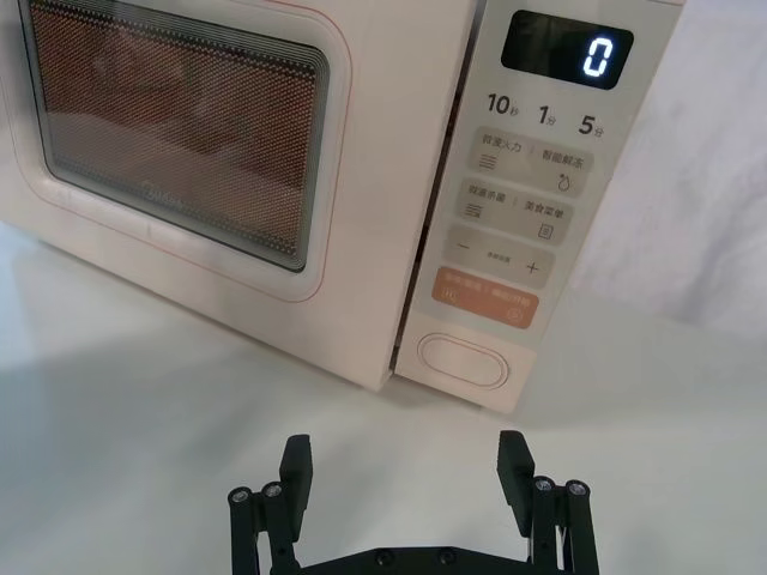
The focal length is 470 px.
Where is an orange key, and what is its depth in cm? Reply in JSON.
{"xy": [485, 303], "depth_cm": 27.3}
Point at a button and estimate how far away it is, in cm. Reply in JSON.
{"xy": [466, 357], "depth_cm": 29.2}
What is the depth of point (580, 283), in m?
0.59
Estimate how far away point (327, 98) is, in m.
0.24
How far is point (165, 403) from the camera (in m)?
0.27
